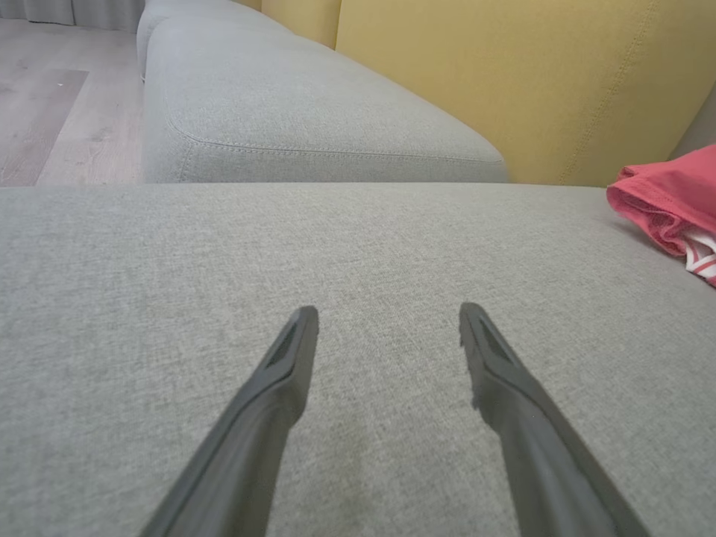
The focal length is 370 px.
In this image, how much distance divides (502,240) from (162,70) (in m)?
0.689

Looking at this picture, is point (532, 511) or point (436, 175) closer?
point (532, 511)

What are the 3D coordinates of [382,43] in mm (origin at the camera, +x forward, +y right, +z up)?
(1093, 73, 666)

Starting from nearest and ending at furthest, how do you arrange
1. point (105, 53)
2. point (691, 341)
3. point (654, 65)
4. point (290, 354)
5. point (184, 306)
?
1. point (290, 354)
2. point (184, 306)
3. point (691, 341)
4. point (654, 65)
5. point (105, 53)

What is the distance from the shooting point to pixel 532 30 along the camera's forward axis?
634 mm

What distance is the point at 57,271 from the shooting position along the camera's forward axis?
0.153m

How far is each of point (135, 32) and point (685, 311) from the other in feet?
12.077

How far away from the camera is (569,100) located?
585 mm

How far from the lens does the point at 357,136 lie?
511 millimetres

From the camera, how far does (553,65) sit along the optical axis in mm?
603

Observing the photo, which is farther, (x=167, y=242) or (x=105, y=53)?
(x=105, y=53)

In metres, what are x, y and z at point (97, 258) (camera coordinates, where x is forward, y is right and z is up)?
(0.164, -0.112, 0.004)

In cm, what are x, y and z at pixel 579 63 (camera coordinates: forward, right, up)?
(56.3, 35.5, 33.1)

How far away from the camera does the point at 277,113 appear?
49.2cm

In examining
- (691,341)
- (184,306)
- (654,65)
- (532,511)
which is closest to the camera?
(532,511)

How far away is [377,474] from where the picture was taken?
0.101 m

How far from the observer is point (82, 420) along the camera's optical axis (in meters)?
0.103

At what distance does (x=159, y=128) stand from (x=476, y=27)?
0.655 metres

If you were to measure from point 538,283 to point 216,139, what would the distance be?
0.392 m

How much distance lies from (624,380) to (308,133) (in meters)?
0.442

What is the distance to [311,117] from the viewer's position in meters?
0.510

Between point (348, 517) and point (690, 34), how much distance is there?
2.574 ft
